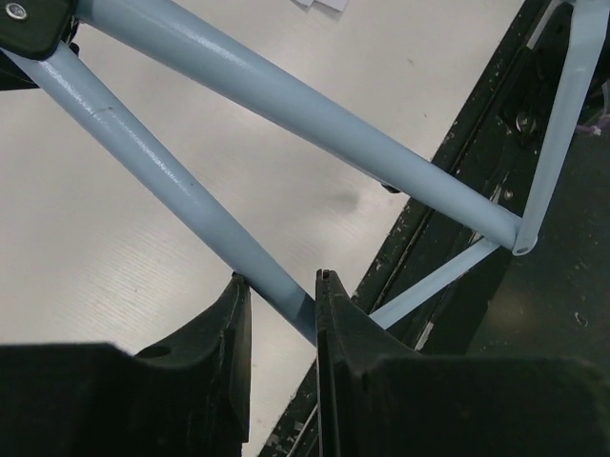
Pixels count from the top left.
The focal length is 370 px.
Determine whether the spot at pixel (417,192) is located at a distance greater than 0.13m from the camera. Yes
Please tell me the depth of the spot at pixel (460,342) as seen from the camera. 0.446m
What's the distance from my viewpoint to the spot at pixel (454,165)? 0.461m
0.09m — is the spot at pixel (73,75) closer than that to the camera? No
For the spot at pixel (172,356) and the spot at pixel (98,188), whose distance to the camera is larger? The spot at pixel (98,188)
